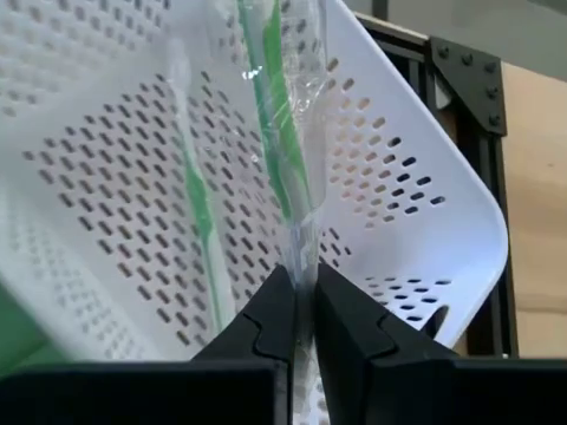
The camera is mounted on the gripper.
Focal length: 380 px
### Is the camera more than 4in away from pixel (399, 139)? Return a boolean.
True

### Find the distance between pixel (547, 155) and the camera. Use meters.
The camera is 0.302m from pixel (547, 155).

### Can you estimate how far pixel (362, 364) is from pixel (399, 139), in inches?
5.1in

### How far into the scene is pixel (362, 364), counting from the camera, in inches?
Roughly 2.4in from the viewpoint.

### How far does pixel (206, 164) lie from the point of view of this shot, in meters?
I'd estimate 0.201m.

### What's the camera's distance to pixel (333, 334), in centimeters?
Looks like 7.5cm.

